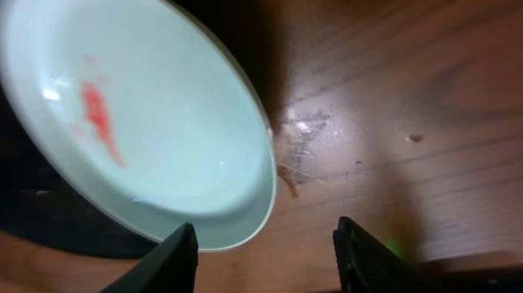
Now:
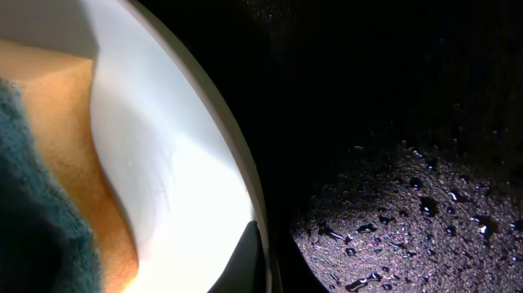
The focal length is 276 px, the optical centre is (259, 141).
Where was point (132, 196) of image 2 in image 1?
[46, 129]
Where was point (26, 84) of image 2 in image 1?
out of view
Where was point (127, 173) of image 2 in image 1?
[37, 118]
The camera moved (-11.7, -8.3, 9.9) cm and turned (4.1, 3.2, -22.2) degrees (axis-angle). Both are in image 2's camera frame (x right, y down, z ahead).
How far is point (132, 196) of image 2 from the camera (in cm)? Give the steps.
Match in image 1: (46, 129)
Lens distortion: small
Corrected for the turn = (46, 129) rotated by (-4.1, -3.2, 22.2) degrees = (41, 63)
Disparity in y = 63 - 196 = -133 px
Pixels from centre = 63 - 141 = -78 px
Depth = (focal length × move down - pixels from centre × move ahead) / disparity = (276 × (-8.3) - (-78) × 9.9) / (-133) = (-2290.8 - (-772.2)) / (-133) = -1518.6 / (-133) = 11.4 cm
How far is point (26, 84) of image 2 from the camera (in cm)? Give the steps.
Match in image 1: out of view, so can't triangulate
Estimated depth ≈ 8.5 cm
